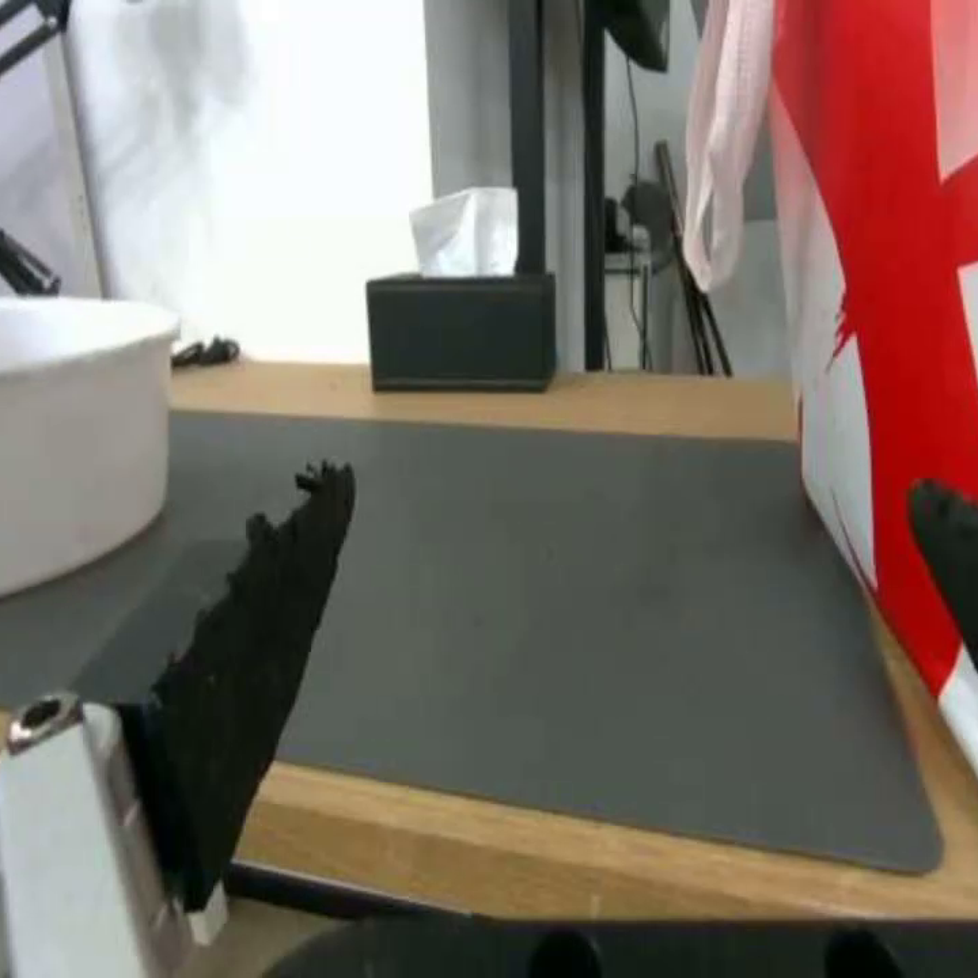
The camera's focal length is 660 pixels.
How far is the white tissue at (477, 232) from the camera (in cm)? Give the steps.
Real size ≈ 12.0 cm
Opposite edges: (413, 232), (516, 232)
Apparent size = 516 - 413 = 103 px
Depth = focal length · real size / apparent size = 660 · 12.0 / 103 = 76.9 cm
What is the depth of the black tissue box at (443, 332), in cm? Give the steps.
Real size ≈ 21.0 cm
Opposite edges: (370, 333), (555, 332)
Apparent size = √((555 - 370)² + (333 - 332)²) = 185 px
Depth = focal length · real size / apparent size = 660 · 21.0 / 185 = 74.9 cm
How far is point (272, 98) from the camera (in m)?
0.881
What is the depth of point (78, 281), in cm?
95.6
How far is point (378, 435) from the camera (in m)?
0.601
